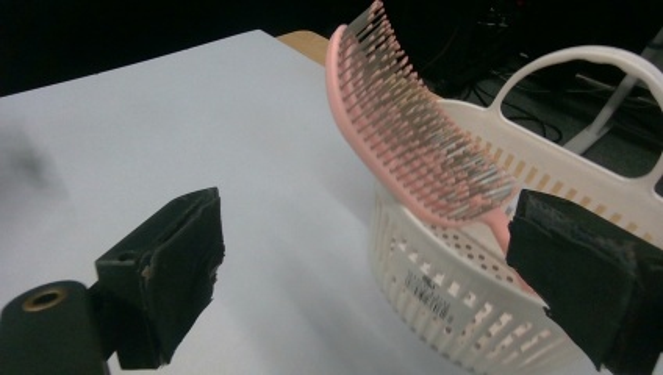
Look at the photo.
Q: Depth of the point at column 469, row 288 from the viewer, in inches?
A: Looking through the camera, the point at column 469, row 288 is about 5.9 inches away.
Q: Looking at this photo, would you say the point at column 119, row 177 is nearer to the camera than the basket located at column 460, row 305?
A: No
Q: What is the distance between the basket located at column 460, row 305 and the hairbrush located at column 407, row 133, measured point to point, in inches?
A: A straight line from the basket located at column 460, row 305 to the hairbrush located at column 407, row 133 would be 3.4 inches long.
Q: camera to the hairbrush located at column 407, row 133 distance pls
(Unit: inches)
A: Measured from the camera, the hairbrush located at column 407, row 133 is 6.5 inches away.
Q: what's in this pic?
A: A pink hairbrush is sticking out of a white plastic basket on a white tabletop, with dark gripper fingers at the edges of the view.
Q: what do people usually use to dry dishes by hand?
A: A dish towel
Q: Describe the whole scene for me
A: A white tabletop fills most of the view, with a white slotted plastic basket on the right and a pink brush leaning out of it. Two black gripper fingers come in from the left and right near the bottom. The background behind the table is dark, with some cables visible at the upper right.
